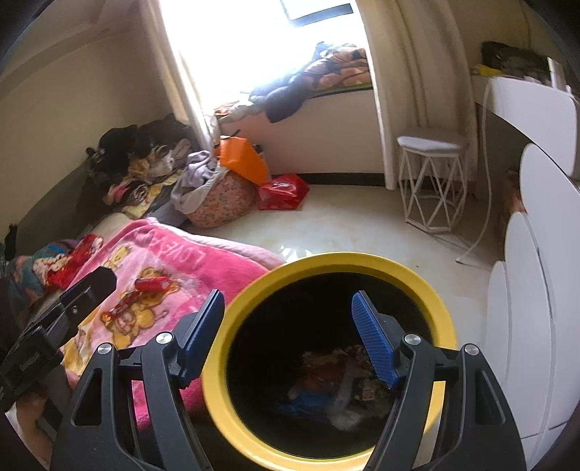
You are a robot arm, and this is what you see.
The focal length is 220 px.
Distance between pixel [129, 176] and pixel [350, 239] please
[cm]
169.9 cm
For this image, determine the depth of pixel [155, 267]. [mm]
444 mm
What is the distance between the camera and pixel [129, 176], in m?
1.408 m
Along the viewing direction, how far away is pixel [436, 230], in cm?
89.9 cm
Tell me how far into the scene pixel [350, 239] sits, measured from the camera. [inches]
43.1 in
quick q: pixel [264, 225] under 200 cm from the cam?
yep
